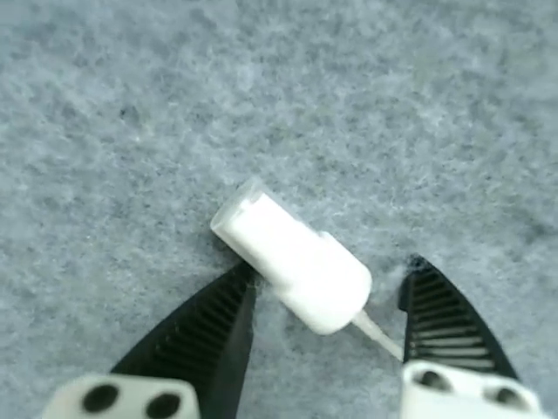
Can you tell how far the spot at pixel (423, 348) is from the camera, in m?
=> 0.084 m or so.
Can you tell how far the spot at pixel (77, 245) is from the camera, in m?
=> 0.114 m or so.
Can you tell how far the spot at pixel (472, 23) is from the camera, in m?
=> 0.090 m or so.
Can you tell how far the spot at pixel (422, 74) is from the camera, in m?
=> 0.096 m or so.
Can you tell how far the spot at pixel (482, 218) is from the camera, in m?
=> 0.113 m or so.
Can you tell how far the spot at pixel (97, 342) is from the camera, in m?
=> 0.126 m or so.
